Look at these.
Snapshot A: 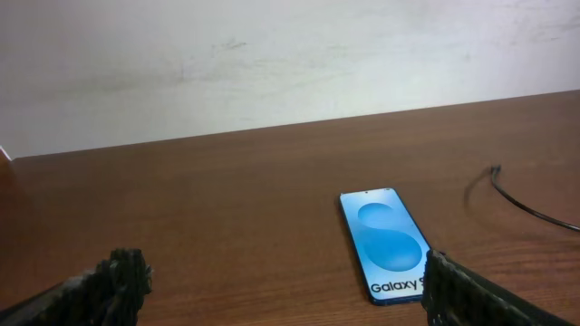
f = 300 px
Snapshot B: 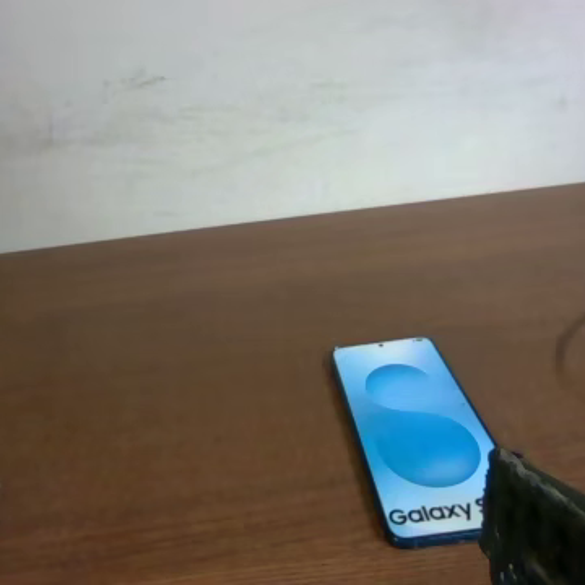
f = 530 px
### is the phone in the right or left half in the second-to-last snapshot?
right

